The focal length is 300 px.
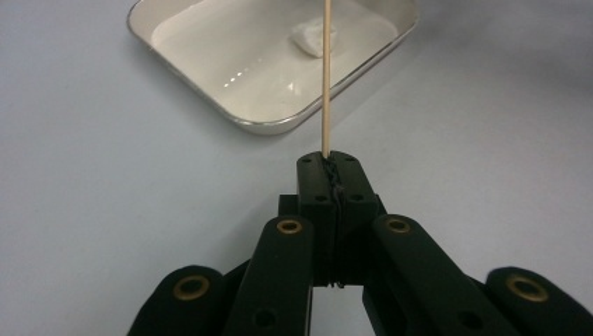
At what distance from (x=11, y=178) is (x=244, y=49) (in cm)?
15.2

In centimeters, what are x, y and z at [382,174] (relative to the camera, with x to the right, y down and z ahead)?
(4.5, 0.3, 15.8)

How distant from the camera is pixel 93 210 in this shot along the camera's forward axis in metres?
0.152

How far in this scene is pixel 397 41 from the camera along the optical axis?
187 millimetres

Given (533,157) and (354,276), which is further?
(533,157)

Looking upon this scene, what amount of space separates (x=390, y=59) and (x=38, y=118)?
0.223 meters

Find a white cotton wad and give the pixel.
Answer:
(312, 37)

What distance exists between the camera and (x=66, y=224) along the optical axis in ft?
0.488

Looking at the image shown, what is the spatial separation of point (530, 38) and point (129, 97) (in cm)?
27.0

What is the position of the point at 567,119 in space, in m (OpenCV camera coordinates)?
(0.156, -0.028, 0.173)

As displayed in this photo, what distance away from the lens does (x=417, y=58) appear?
0.199 m

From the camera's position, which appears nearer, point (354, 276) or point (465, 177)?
point (354, 276)

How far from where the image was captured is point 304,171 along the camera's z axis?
96 mm

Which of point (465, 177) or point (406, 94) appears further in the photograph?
point (406, 94)

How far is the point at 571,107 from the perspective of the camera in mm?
177

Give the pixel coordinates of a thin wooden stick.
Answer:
(325, 84)

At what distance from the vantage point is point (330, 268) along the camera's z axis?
0.265 feet

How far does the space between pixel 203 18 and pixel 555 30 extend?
25.0 centimetres

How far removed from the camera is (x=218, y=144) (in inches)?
6.67
